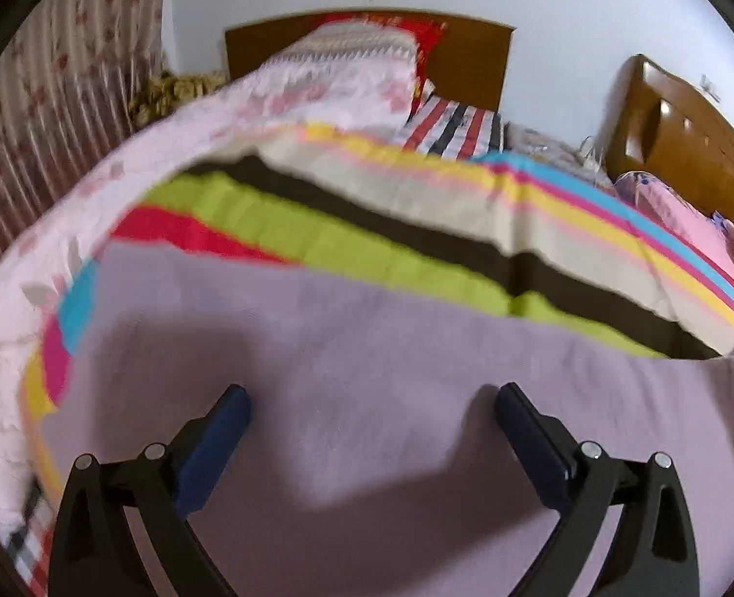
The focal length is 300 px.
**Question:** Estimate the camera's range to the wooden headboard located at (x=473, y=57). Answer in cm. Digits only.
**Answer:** 93.0

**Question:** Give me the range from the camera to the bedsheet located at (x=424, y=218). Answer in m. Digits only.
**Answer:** 0.211

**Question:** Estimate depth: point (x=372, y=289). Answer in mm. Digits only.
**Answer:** 133

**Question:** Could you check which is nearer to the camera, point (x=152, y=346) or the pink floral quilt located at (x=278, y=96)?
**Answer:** point (x=152, y=346)

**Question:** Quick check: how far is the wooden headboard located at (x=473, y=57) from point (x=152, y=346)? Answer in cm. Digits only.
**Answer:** 146.2

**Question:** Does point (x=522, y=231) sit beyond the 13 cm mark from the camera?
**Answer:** yes

